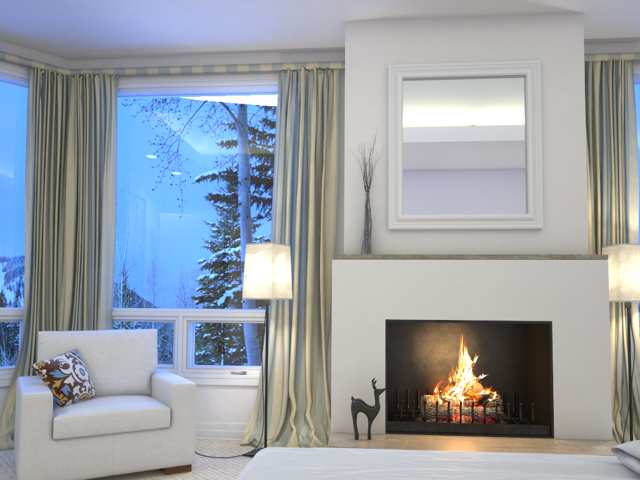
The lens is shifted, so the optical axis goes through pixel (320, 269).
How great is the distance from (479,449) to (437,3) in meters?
2.34

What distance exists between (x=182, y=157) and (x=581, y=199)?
249 centimetres

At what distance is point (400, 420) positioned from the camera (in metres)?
3.04

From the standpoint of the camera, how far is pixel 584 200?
9.97 ft

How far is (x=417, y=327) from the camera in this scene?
11.2 ft

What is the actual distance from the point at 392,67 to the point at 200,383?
2245mm

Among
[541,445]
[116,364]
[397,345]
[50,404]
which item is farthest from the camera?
[397,345]

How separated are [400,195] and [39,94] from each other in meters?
2.44

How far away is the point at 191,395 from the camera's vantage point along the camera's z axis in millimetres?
2838

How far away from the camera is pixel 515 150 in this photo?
10.1 ft

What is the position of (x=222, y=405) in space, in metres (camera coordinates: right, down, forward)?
(-0.62, 0.87, 3.53)

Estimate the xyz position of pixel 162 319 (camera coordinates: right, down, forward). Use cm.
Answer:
(-103, 33, 361)

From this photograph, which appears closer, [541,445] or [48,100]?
[541,445]

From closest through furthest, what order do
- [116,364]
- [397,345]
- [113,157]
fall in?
1. [116,364]
2. [397,345]
3. [113,157]

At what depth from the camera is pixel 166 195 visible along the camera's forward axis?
3.73m

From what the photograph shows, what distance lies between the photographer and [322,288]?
3.42 m

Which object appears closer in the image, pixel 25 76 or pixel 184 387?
pixel 184 387

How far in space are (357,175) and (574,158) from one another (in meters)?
1.20

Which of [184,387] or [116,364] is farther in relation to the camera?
[116,364]

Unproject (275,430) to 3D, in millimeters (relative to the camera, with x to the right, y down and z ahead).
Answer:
(-272, 977, 3367)

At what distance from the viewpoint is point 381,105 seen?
3.16 m

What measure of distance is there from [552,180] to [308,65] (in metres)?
1.65

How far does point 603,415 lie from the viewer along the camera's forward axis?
287cm
